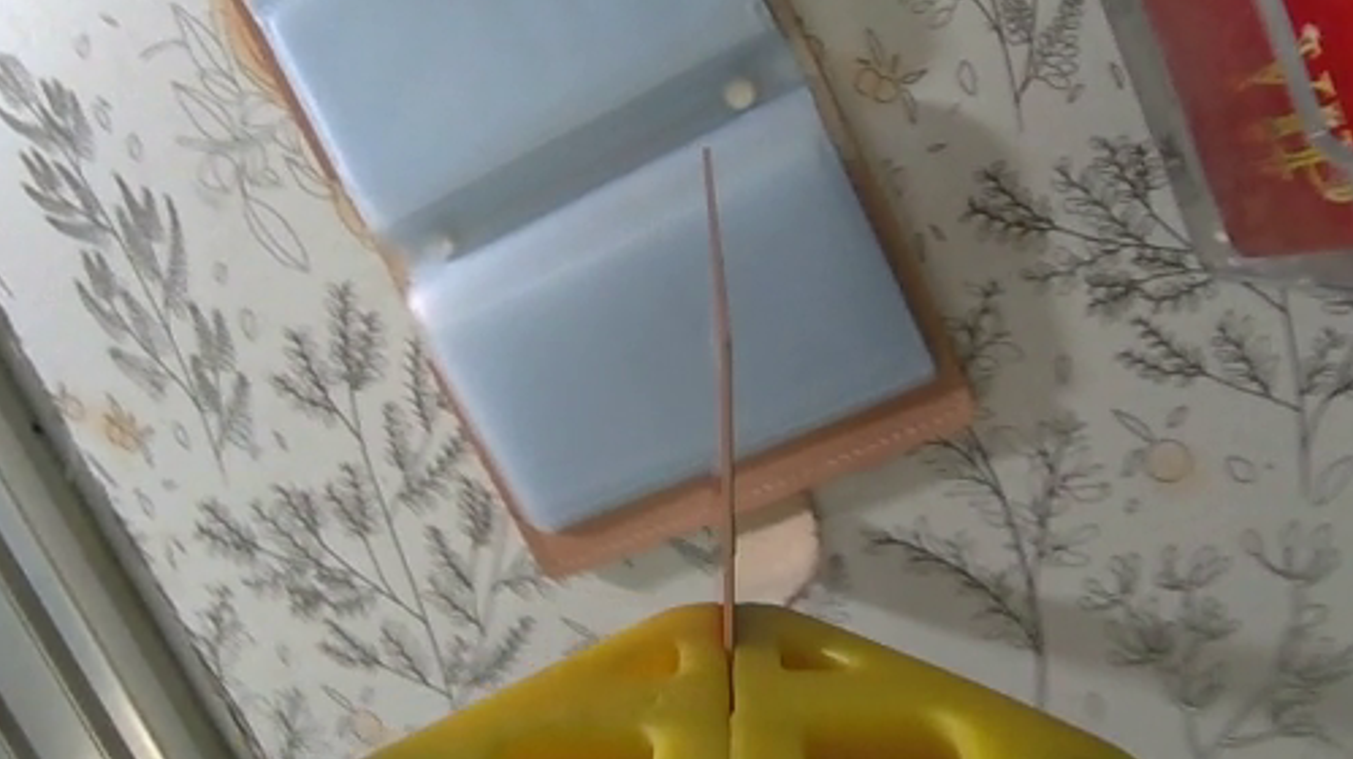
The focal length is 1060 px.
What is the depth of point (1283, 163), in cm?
17.4
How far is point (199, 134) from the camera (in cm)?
23.8
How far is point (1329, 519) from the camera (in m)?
0.208
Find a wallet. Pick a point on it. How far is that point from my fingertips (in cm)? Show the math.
Where the fingertips would meet: pixel (729, 657), depth ≈ 9.3 cm
Wallet: pixel (511, 4), depth ≈ 20.7 cm
Ahead = object depth - fingertip depth = 20.7 - 9.3 = 11.4 cm
Right of the fingertips ≈ -4.1 cm
Down from the fingertips ≈ -8.4 cm
Straight-line distance = √(ahead² + right² + down²) = √(11.4² + (-4.1)² + (-8.4)²) = 14.7 cm
